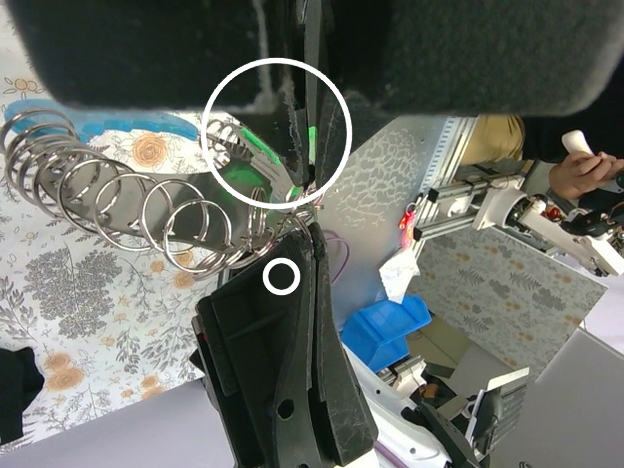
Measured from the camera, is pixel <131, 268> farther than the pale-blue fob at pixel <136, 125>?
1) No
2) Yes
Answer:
2
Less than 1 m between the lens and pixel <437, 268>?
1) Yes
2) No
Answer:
2
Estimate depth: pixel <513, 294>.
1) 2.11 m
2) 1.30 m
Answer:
1
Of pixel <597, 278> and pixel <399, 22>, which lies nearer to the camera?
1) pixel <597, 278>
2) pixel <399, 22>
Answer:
2
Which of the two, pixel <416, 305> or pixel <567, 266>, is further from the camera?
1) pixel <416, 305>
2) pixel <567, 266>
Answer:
2
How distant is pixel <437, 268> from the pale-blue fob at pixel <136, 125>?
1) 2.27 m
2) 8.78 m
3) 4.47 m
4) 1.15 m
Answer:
1
